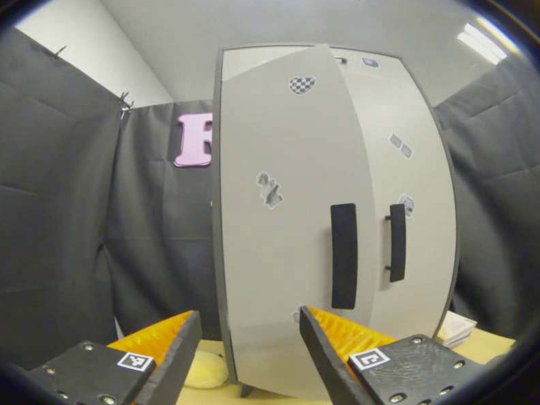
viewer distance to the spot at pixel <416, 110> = 0.39 metres.
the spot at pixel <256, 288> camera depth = 0.35 metres.
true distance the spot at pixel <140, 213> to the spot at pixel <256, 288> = 0.73 metres.
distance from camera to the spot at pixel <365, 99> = 0.39 metres.
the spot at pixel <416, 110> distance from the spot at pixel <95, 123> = 1.26 metres.
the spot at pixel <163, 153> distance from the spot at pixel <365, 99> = 0.90 metres.
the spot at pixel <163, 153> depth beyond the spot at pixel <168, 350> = 0.86 metres.
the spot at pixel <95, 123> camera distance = 0.74 metres.
